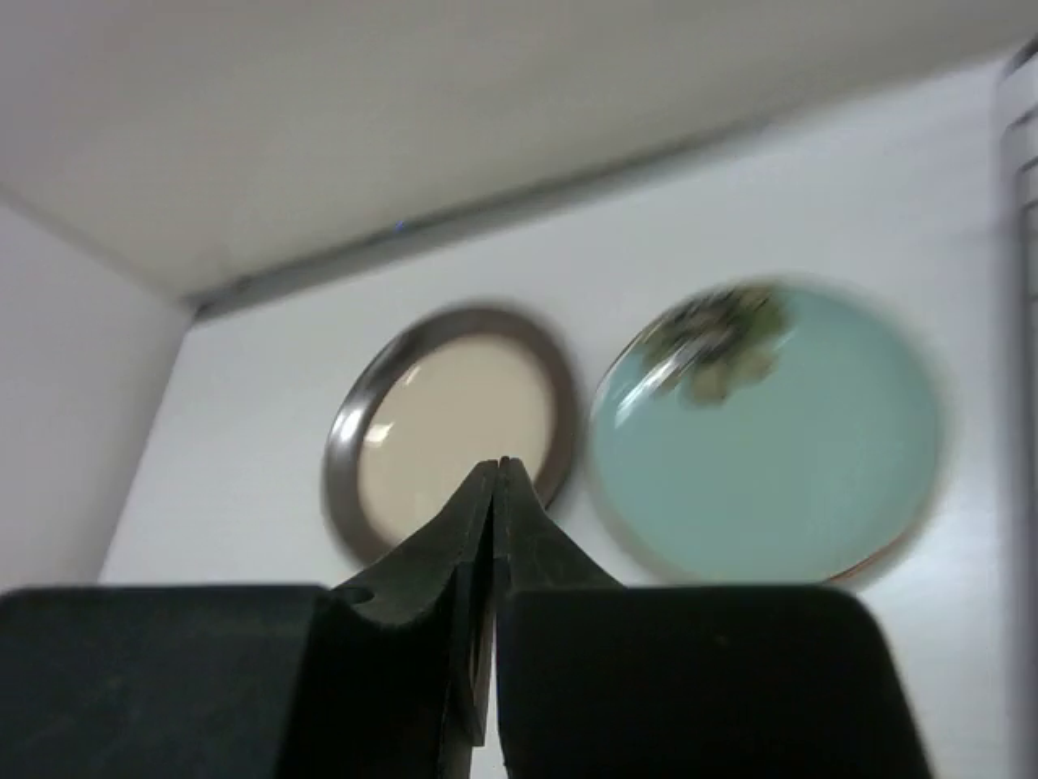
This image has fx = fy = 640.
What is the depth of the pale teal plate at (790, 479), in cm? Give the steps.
Real size ≈ 19.0 cm
Opposite edges: (591, 434), (939, 434)
Size in the image = 939 - 591 = 348 px
Distance = focal length * real size / size in the image = 640 * 19.0 / 348 = 34.9 cm
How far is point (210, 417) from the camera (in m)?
0.665
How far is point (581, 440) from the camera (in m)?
0.431
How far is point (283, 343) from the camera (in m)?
0.665
